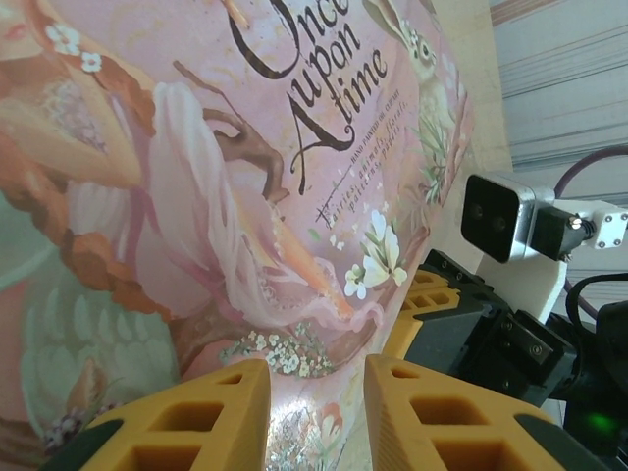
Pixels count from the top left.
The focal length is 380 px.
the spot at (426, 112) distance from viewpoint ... 17.3 cm
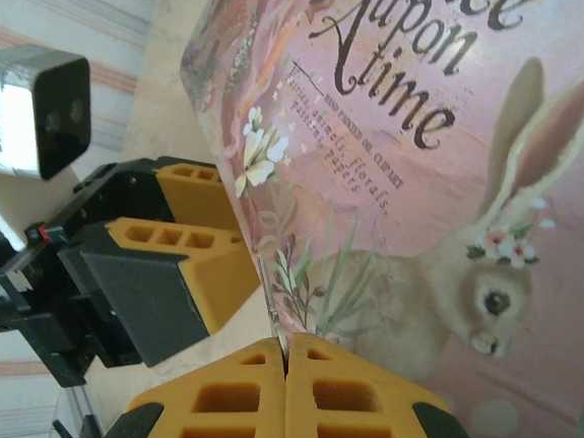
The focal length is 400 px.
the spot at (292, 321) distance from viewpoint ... 11.8 cm
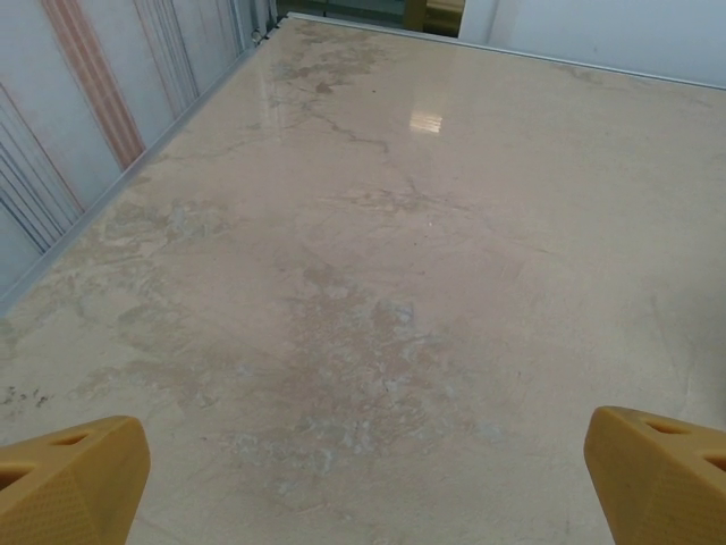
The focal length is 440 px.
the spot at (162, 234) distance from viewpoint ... 29.6 cm
